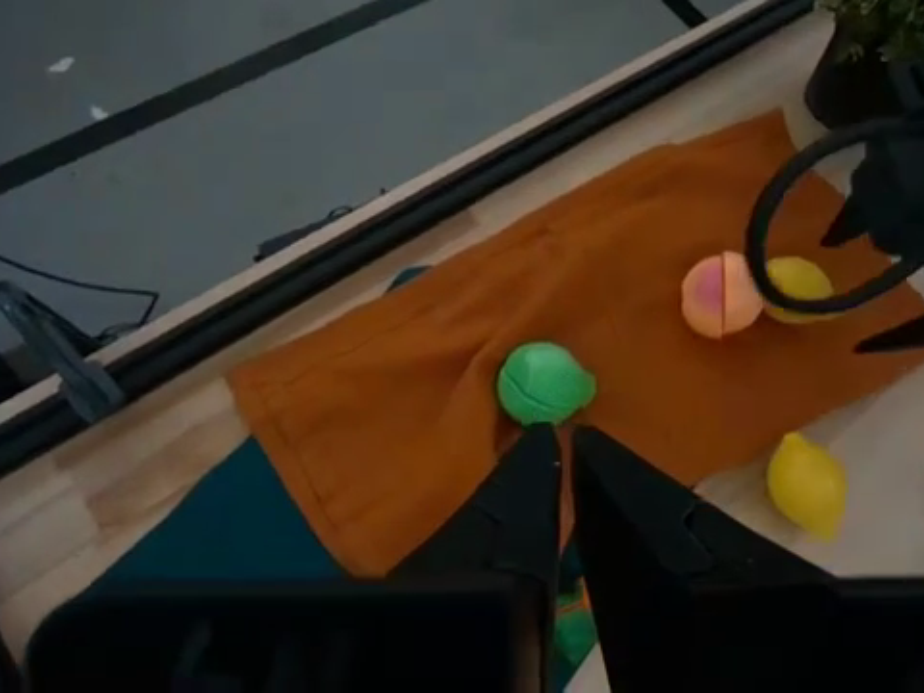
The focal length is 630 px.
1. If a sheet were pulled sideways across the picture so it covered the green fruit at x=547, y=385 before the lemon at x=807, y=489, which side would it come from, right or left?
left
2. Would the lemon be in the half of this photo touching the neighbouring image if the neighbour went on the right?
yes
3. Scanning this photo from bottom to top, which do you reach first, the lemon or the green fruit at x=547, y=385?
the lemon
4. If fog creeps into the image from the bottom edge, which of the green fruit at x=547, y=385 or the lemon is swallowed first?
the lemon
